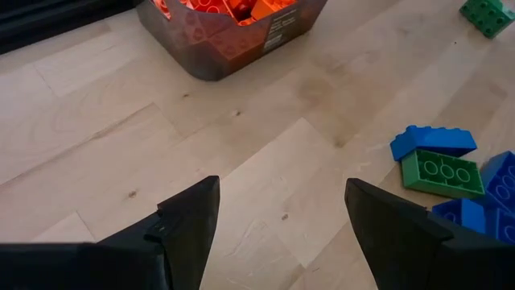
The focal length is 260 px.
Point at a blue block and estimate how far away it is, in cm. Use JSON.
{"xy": [451, 142], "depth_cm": 23.9}
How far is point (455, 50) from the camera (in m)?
0.355
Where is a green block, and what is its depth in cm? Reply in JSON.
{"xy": [440, 174], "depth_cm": 23.6}
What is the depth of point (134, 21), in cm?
27.5
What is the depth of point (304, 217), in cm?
21.5
